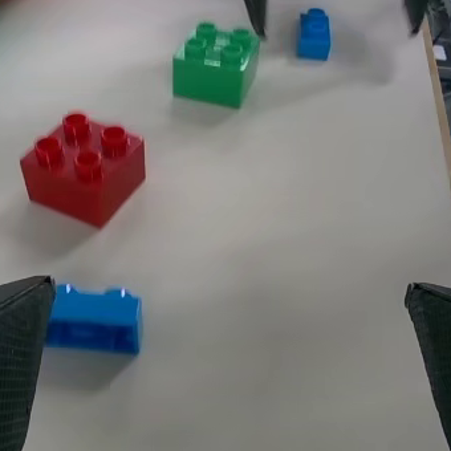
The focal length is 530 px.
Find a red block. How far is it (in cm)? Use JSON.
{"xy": [81, 170], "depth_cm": 17.1}
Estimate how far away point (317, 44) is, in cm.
25.0
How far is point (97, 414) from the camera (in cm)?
13.3
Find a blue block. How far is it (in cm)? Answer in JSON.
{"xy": [86, 321], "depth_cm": 14.0}
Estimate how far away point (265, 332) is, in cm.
14.8
